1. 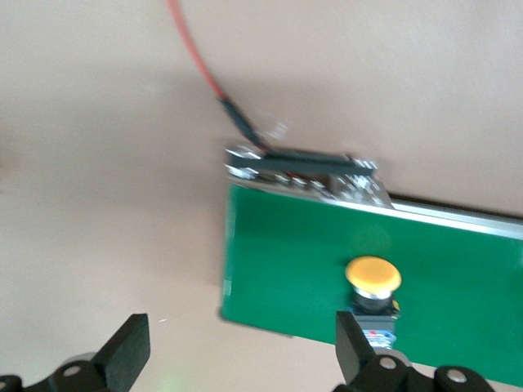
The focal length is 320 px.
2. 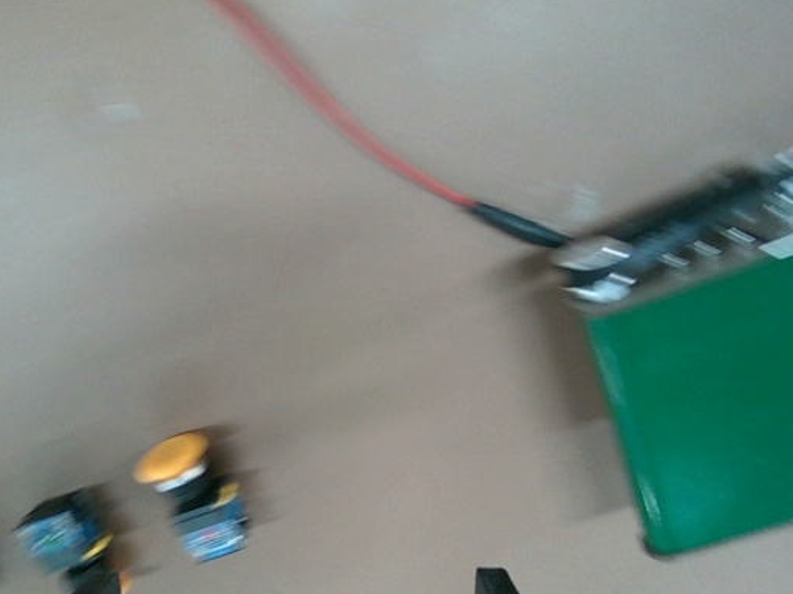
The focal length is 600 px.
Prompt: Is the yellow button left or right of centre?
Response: left

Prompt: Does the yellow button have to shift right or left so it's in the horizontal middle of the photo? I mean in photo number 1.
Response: left

